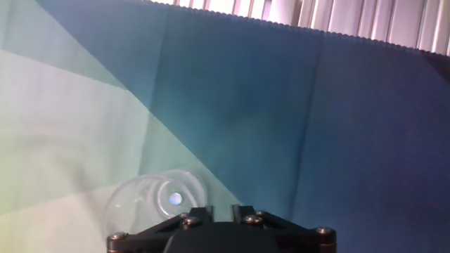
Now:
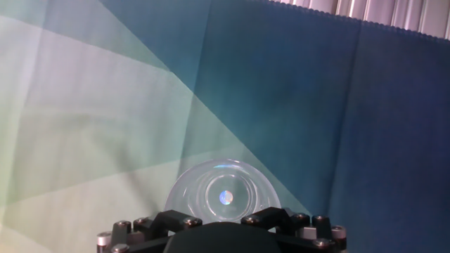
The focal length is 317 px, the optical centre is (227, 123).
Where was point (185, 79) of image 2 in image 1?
[141, 96]
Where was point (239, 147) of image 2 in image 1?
[197, 166]
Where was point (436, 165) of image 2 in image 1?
[407, 183]
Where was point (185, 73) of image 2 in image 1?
[141, 91]
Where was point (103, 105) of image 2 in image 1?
[59, 125]
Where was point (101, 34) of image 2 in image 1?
[57, 53]
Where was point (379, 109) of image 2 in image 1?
[343, 124]
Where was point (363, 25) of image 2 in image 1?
[325, 36]
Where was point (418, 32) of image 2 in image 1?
[386, 42]
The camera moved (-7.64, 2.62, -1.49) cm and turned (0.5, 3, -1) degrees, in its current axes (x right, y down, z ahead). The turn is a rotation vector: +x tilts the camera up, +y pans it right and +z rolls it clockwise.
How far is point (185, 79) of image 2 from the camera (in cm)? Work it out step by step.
Match in image 1: (141, 96)
Lens distortion: small
Corrected for the turn = (141, 96) rotated by (-0.5, -3, 1) degrees = (123, 97)
Disparity in x = 123 - 185 = -62 px
Pixels from centre = 123 - 227 = -104 px
Depth = (focal length * move right - pixels from centre * move ahead) / disparity = (317 * (-7.64) - (-104) * (-1.49)) / (-62) = (-2421.88 - 154.96) / (-62) = -2576.84 / (-62) = 41.6 cm
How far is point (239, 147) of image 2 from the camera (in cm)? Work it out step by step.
Match in image 1: (197, 166)
Lens distortion: small
Corrected for the turn = (197, 166) rotated by (-0.5, -3, 1) degrees = (179, 168)
Disparity in x = 179 - 239 = -60 px
Pixels from centre = 179 - 227 = -48 px
Depth = (focal length * move right - pixels from centre * move ahead) / disparity = (317 * (-7.64) - (-48) * (-1.49)) / (-60) = (-2421.88 - 71.52) / (-60) = -2493.4 / (-60) = 41.6 cm
